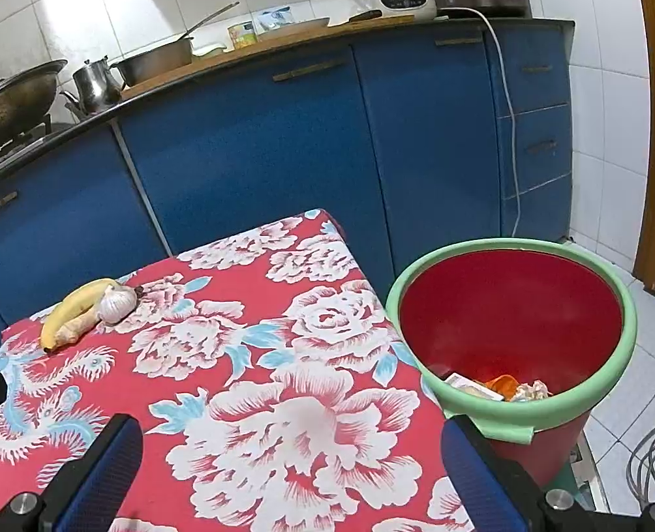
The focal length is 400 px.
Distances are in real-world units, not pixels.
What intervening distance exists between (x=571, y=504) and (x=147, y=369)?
0.373m

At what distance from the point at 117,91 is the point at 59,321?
72.5 cm

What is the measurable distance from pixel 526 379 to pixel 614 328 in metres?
0.219

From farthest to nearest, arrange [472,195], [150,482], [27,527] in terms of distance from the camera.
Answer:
1. [472,195]
2. [150,482]
3. [27,527]

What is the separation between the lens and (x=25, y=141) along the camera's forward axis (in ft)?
2.330

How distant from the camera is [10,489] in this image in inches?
9.44

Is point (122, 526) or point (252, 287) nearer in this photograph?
point (122, 526)

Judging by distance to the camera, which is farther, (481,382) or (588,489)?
(481,382)

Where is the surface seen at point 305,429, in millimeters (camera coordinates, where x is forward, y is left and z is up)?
(262, 14, -113)

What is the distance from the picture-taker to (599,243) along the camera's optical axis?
117.8 cm

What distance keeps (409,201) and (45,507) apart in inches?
35.97

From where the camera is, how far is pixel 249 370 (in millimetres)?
328

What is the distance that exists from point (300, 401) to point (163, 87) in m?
0.556

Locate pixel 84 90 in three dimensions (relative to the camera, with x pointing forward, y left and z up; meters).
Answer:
(0.833, 0.614, 0.479)

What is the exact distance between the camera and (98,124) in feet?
1.882

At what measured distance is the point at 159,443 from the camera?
0.273 m

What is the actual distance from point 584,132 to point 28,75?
4.932ft

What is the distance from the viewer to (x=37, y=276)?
0.614m

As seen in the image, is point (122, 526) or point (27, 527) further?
point (122, 526)

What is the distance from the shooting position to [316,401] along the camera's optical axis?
28.4 centimetres

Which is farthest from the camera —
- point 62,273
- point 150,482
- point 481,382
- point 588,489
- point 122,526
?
point 62,273

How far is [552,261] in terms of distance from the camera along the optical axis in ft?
1.343

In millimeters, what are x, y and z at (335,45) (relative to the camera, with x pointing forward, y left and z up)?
(695, -22, 430)
